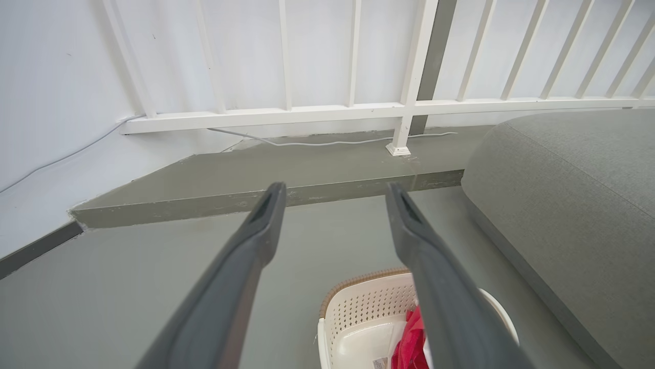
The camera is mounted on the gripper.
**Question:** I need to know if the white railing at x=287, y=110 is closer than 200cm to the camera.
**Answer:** yes

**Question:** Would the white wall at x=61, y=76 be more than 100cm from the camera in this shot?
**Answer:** no

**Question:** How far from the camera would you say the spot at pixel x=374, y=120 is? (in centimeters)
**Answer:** 104.7cm

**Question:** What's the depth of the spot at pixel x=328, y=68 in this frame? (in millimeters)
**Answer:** 904mm

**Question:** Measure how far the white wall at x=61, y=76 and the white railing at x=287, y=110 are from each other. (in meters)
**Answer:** 0.529m

